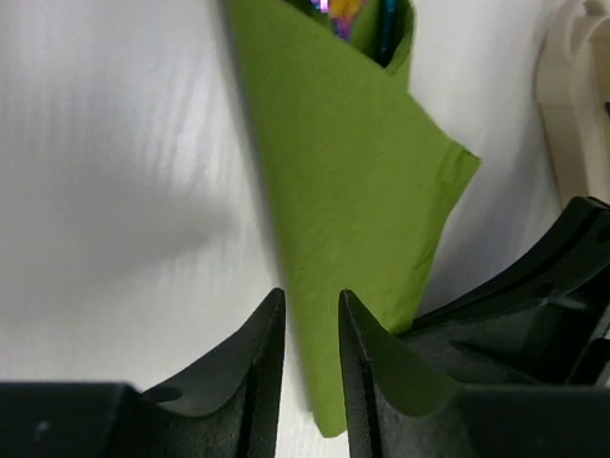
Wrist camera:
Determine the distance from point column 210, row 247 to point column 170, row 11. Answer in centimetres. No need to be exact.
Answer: about 7 centimetres
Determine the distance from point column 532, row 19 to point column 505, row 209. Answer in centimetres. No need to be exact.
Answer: about 9 centimetres
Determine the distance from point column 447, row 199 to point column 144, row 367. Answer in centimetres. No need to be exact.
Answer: about 14 centimetres
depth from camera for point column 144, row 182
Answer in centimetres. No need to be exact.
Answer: about 15 centimetres
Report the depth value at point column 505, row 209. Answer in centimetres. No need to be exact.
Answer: about 26 centimetres
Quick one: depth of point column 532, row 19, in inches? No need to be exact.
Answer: about 9 inches
